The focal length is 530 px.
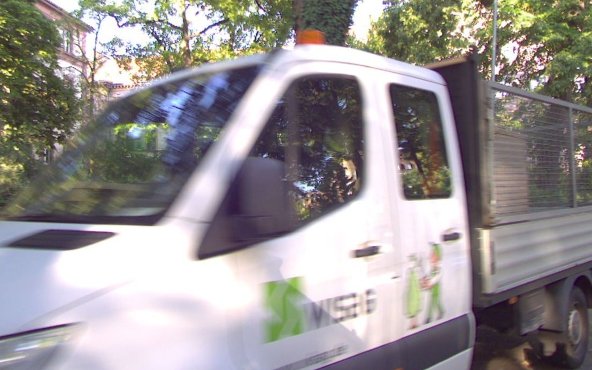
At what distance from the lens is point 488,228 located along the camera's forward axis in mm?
3584

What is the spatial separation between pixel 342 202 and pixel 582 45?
17282 millimetres

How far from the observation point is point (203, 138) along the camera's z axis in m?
2.07

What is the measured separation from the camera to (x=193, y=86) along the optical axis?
2573 mm

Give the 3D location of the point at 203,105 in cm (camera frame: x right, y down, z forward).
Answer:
(-40, -33, 227)

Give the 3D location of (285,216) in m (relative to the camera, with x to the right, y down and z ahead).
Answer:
(-0.06, 0.16, 2.79)

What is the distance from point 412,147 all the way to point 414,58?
2.03ft

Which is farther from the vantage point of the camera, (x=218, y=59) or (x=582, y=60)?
(x=582, y=60)

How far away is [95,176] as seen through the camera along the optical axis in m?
2.33

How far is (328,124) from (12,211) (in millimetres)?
1767

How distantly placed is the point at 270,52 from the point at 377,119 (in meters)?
0.73

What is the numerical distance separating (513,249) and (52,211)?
2.99 metres

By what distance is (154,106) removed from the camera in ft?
8.26

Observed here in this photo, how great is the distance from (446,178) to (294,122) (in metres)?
1.50

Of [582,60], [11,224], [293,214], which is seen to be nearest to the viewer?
[11,224]

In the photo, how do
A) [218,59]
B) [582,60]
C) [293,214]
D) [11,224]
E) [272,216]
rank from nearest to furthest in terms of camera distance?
[11,224] < [293,214] < [218,59] < [272,216] < [582,60]

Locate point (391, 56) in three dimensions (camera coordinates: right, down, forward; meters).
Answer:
(0.54, -0.71, 3.18)

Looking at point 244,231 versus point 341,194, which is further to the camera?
point 244,231

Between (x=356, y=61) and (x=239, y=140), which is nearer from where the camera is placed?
(x=239, y=140)

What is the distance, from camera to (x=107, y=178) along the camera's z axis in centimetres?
236

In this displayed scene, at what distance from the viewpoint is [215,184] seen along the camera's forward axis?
205cm

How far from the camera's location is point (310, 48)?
8.51 feet

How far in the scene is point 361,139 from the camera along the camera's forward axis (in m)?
2.85
